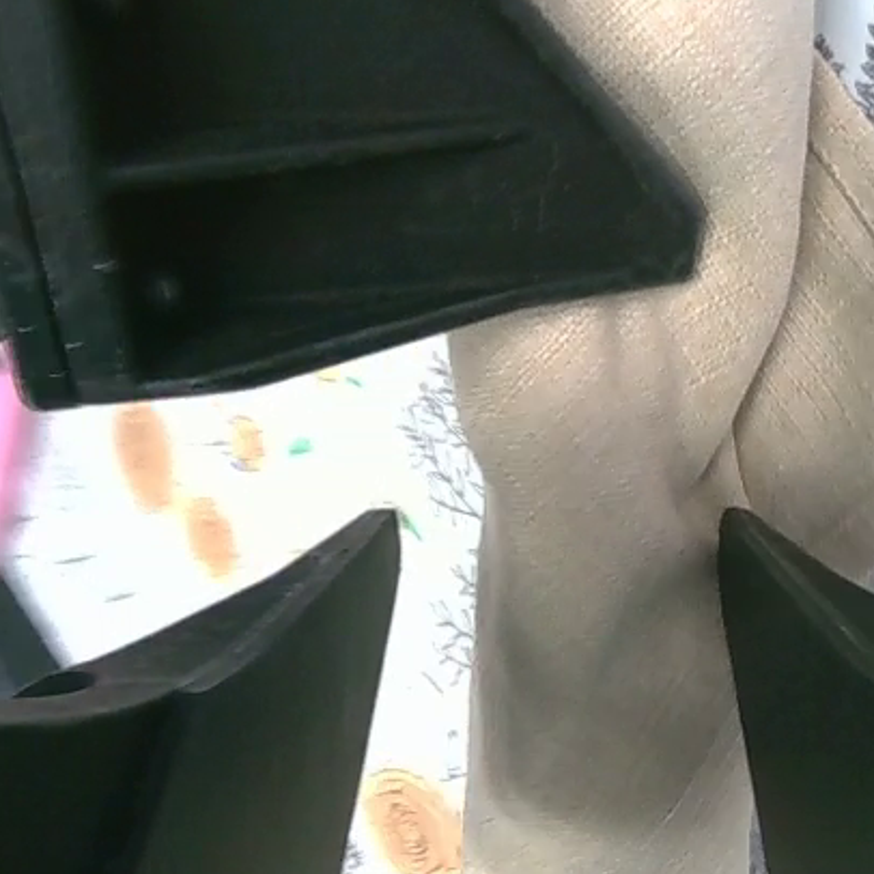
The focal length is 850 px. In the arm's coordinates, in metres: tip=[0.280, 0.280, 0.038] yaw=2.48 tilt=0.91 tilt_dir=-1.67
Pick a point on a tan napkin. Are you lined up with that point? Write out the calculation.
Tan napkin: pixel (829, 384)
Going straight down, the gripper lands at: (557, 529)
Error right in the image ~ 0.040 m
Error up in the image ~ 0.026 m
Image right, in the arm's axes = (cos(yaw), sin(yaw)) = (cos(2.48), sin(2.48)) = (-0.789, 0.614)
Image up, in the arm's axes = (-sin(yaw), cos(yaw)) = (-0.614, -0.789)
Move = error right * image right + error up * image up = 0.040 * (-0.789, 0.614) + 0.026 * (-0.614, -0.789) = (-0.048, 0.004) m
New position = tip + move = (0.280, 0.280) + (-0.048, 0.004) = (0.232, 0.284) m
Distance to move = sqrt((-0.048)**2 + 0.004**2) = 0.048 m
Lined up (within 0.02 m)? 0.048 >= 0.02, so no
